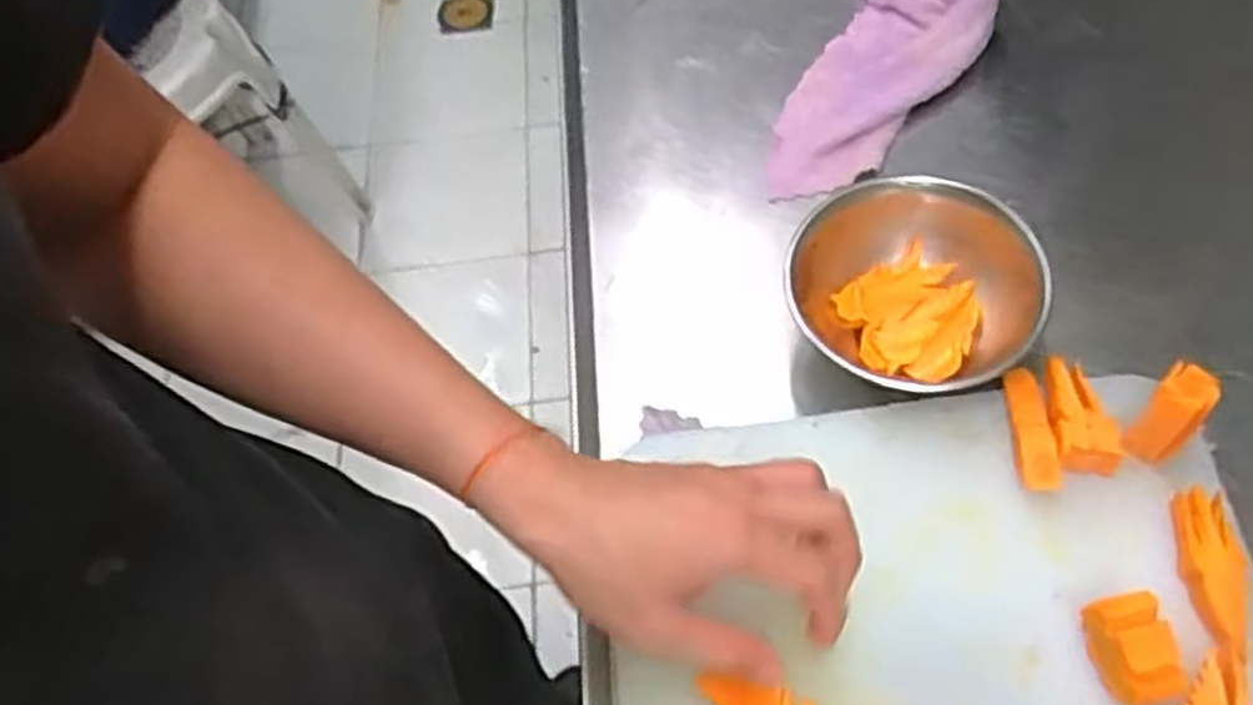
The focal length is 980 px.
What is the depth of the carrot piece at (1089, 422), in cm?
55.3
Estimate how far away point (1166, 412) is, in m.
0.522
